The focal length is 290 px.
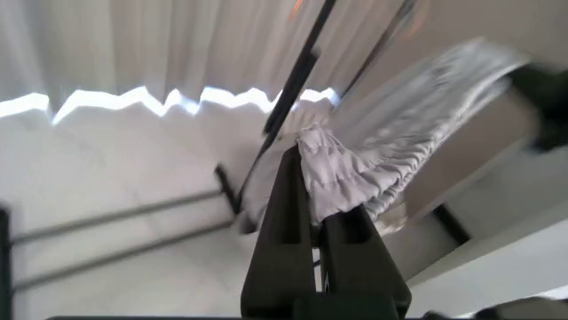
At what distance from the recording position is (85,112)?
121.4 cm

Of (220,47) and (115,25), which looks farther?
(220,47)

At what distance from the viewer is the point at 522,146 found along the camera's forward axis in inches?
46.78

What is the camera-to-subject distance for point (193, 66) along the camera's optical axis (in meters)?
1.326

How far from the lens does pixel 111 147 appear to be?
1.158 metres

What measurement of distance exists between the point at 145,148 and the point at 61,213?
392mm

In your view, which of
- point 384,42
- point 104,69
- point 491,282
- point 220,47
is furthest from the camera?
point 384,42

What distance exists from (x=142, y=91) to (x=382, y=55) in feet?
4.205

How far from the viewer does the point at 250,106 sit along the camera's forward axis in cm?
166.7

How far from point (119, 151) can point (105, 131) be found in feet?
0.402

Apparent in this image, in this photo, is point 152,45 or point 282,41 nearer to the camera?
point 152,45

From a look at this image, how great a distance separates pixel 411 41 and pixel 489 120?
55.6cm

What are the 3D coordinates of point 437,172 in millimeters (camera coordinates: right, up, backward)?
(780, -64, -1456)

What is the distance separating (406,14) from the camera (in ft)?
5.025

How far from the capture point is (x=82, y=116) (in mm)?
1197

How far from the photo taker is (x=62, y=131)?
1.121 metres

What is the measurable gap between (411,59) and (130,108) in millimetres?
1413

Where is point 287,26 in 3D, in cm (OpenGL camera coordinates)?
(2.3, 65.6, -140.5)

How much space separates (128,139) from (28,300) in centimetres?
64.2

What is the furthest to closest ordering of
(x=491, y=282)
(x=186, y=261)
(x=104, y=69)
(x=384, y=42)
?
(x=384, y=42)
(x=104, y=69)
(x=186, y=261)
(x=491, y=282)

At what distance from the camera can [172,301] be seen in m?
0.905

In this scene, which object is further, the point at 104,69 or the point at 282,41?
the point at 282,41

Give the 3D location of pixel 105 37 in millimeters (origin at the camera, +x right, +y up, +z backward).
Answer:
(-662, 455, -1058)
